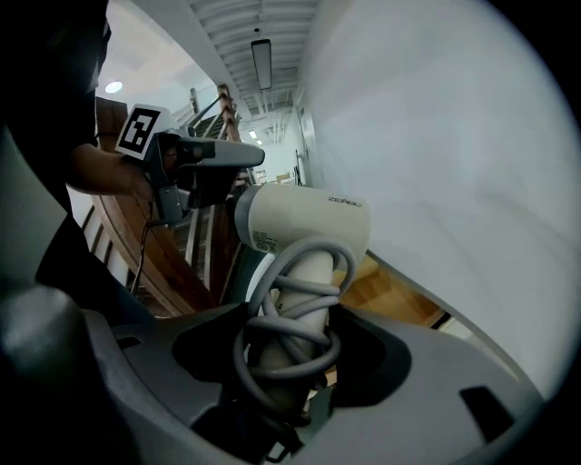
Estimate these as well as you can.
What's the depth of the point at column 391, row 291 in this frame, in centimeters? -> 29.0 cm.
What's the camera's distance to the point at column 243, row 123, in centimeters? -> 316.0 cm.
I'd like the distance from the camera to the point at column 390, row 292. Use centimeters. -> 28.9 cm.
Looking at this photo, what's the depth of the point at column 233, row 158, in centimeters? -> 14.3 cm.
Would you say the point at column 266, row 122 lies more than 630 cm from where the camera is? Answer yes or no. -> No.
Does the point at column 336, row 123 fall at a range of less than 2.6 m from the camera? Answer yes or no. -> Yes.
